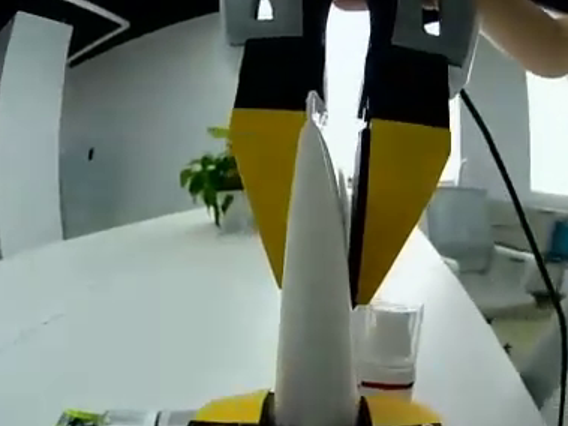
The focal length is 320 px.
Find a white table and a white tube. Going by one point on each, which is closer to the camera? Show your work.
White table: pixel (50, 326), depth ~ 31.3 cm
White tube: pixel (316, 342), depth ~ 7.8 cm
Comparison: 7.8 < 31.3
Closer to the camera: white tube
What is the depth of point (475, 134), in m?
2.14
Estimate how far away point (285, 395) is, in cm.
8.1
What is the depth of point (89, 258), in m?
0.66
